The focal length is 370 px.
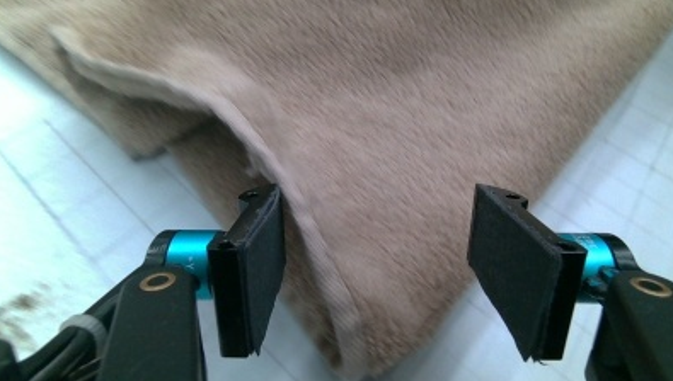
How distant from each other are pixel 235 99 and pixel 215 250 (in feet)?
0.269

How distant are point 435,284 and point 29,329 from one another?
124mm

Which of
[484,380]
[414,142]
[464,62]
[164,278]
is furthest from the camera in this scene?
[464,62]

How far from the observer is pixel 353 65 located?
0.168 meters

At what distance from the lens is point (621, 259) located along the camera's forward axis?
73 mm

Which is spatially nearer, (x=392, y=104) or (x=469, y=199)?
(x=469, y=199)

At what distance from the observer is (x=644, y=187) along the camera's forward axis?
166 mm

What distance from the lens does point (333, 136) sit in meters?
0.148

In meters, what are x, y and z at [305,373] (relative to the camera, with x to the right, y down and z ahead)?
(-0.009, 0.056, 0.113)

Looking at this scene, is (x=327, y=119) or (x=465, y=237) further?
(x=327, y=119)

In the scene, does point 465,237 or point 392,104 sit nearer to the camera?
point 465,237

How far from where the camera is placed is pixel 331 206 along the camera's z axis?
125 millimetres

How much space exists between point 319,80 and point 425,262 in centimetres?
9.4

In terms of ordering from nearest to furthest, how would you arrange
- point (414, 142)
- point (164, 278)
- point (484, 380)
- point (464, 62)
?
1. point (164, 278)
2. point (484, 380)
3. point (414, 142)
4. point (464, 62)

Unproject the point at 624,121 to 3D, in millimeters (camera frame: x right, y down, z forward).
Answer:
(152, -36, 191)

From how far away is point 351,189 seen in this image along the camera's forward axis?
13.1 centimetres

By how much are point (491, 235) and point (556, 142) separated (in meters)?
0.091

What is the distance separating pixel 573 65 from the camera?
17.2 cm

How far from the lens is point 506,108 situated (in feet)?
0.528

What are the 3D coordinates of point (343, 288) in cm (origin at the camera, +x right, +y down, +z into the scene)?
(0.2, 2.6, 9.7)

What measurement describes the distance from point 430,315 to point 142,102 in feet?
0.431

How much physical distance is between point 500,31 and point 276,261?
162mm

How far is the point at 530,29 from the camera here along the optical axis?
0.180 meters
